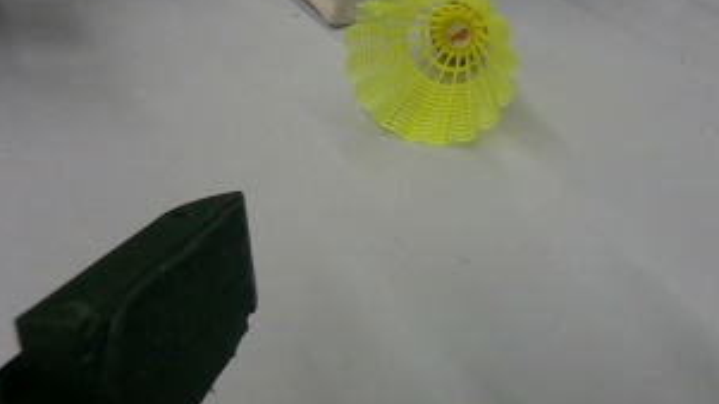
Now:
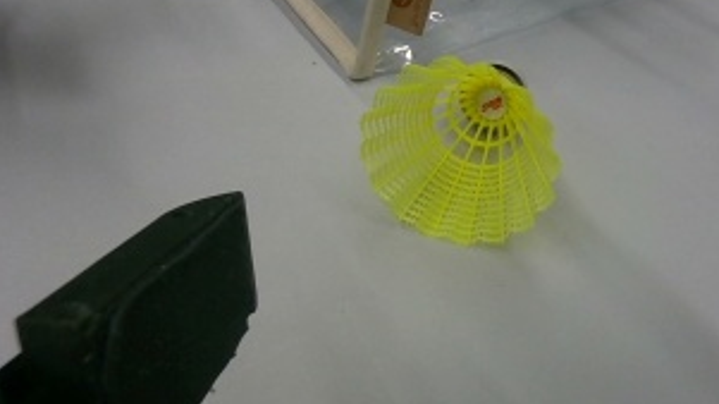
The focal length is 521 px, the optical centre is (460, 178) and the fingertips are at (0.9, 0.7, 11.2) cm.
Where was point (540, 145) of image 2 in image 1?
[501, 51]
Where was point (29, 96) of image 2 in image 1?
[29, 48]
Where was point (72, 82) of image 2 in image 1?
[70, 35]
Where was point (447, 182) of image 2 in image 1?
[422, 99]
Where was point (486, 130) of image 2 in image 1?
[454, 58]
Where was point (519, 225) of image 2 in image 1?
[486, 124]
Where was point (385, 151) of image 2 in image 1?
[367, 68]
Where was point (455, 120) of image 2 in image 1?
[426, 49]
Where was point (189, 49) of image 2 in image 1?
[178, 5]
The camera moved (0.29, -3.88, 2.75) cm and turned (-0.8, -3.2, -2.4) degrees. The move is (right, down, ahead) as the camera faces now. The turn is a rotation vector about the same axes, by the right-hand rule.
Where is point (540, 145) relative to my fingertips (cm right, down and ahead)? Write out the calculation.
Same point in image 1: (501, 51)
Lens distortion: small
Corrected for the turn = (501, 51) rotated by (0.8, 3.2, 2.4) degrees = (536, 45)
Shift in y = 45 - 145 = -100 px
Pixels from centre = 45 - 178 = -133 px
Depth = (focal length * move down - pixels from centre * move ahead) / shift = (521 * (-3.88) - (-133) * 2.75) / (-100) = (-2021.48 - (-365.75)) / (-100) = -1655.73 / (-100) = 16.6 cm
Right of the camera = (x - centre x) * depth / focal length = (540 - 460) * 16.6 / 521 = 2.5 cm
Down from the camera = (y - centre y) * depth / focal length = (145 - 178) * 16.6 / 521 = -1.1 cm
From the fingertips = (right, down, depth) - fingertips = (2.5, -1.1, 16.6) - (0.9, 0.7, 11.2) = (1.6, -1.8, 5.4) cm
Would the fingertips close on that exact spot? no
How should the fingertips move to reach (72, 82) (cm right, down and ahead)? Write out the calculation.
Same point in image 1: (70, 35)
Lens distortion: small
Corrected for the turn = (70, 35) rotated by (0.8, 3.2, 2.4) degrees = (118, 18)
Shift in y = 18 - 82 = -64 px
Pixels from centre = 18 - 178 = -160 px
Depth = (focal length * move down - pixels from centre * move ahead) / shift = (521 * (-3.88) - (-160) * 2.75) / (-64) = (-2021.48 - (-440)) / (-64) = -1581.48 / (-64) = 24.7 cm
Right of the camera: about -18.6 cm
Down from the camera: about -4.6 cm
From the fingertips = (right, down, depth) - fingertips = (-18.6, -4.6, 24.7) - (0.9, 0.7, 11.2) = (-19.5, -5.3, 13.5) cm
Would the fingertips close on that exact spot? no
